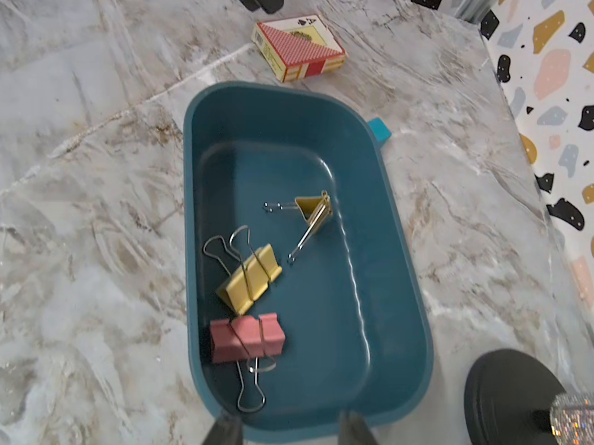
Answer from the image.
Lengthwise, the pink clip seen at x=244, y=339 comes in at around 5.1 centimetres.
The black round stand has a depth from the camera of 32.5 centimetres.
